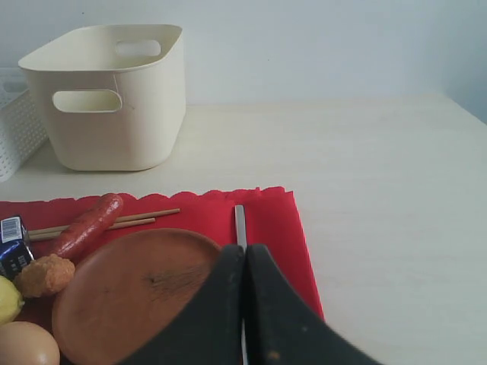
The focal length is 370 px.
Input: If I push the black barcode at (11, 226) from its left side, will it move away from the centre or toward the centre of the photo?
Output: toward the centre
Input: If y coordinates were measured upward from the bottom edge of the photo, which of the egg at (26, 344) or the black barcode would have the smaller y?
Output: the egg
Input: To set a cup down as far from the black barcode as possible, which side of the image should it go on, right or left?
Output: right
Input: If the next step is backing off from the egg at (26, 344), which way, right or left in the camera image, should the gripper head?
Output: right
